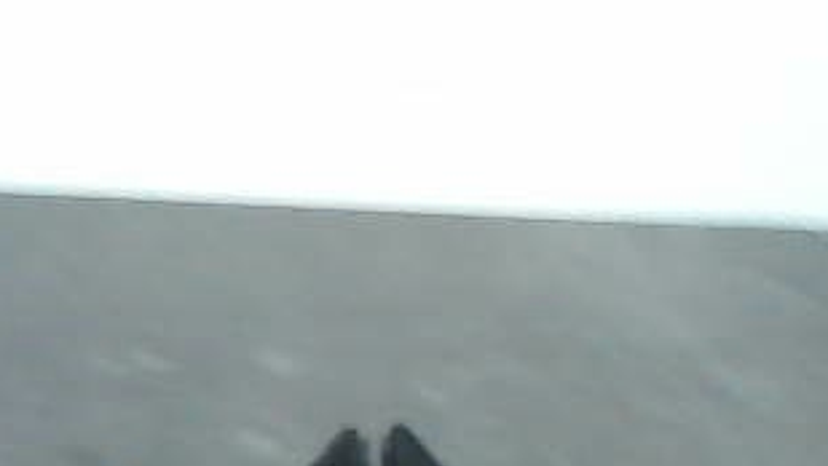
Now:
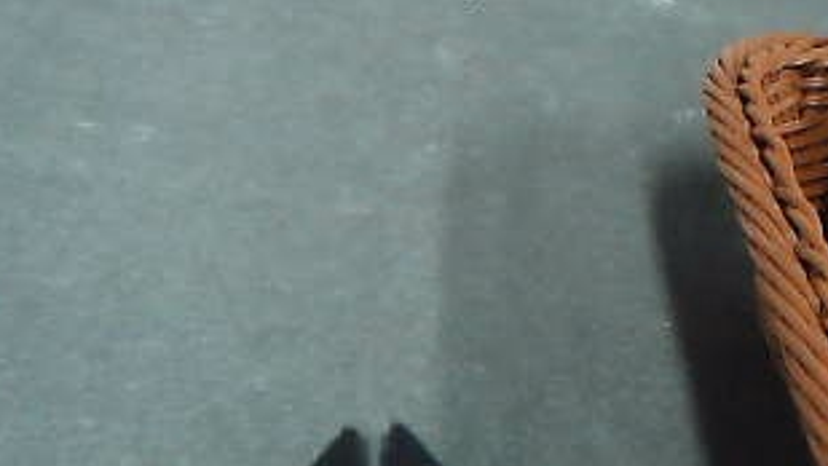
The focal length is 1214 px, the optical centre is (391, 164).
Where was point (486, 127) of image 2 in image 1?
out of view
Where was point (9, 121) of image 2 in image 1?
out of view
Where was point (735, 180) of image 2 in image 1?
out of view
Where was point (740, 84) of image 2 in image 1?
out of view
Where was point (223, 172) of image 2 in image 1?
out of view
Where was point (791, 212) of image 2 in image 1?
out of view
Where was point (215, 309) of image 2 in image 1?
out of view
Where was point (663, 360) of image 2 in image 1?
out of view
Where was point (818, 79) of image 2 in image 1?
out of view
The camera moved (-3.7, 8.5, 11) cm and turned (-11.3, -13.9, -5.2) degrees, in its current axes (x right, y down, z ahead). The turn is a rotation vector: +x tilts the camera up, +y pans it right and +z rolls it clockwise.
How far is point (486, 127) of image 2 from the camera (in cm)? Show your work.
Same point in image 1: out of view, so can't triangulate
Depth ≈ 40.0 cm
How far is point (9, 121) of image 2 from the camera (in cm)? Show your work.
Same point in image 1: out of view, so can't triangulate
Depth ≈ 37.2 cm
